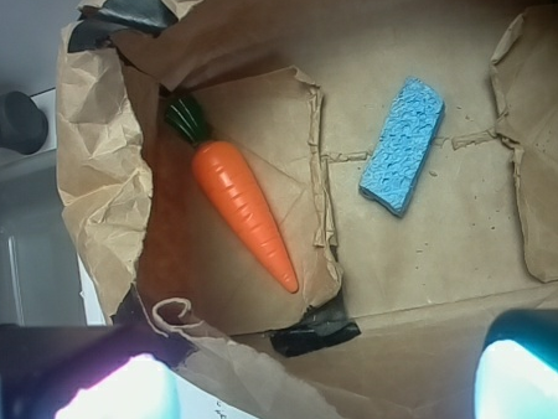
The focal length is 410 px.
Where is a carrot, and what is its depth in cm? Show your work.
Position in the image: (225, 177)
Opposite edges: (175, 102), (298, 287)
Size in the image = sqrt((298 - 175)**2 + (287 - 102)**2) = 222 px
Physical size ~ 12.7 cm
Distance from the camera = focal length * physical size / size in the image = 410 * 12.7 / 222 = 23.5 cm
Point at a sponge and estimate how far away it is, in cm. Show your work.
Position in the image: (416, 115)
Opposite edges: (379, 203), (428, 86)
Size in the image = sqrt((428 - 379)**2 + (203 - 86)**2) = 127 px
Physical size ~ 6.6 cm
Distance from the camera = focal length * physical size / size in the image = 410 * 6.6 / 127 = 21.3 cm
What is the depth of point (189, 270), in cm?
24.1
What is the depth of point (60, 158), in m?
0.16
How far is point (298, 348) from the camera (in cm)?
21.5
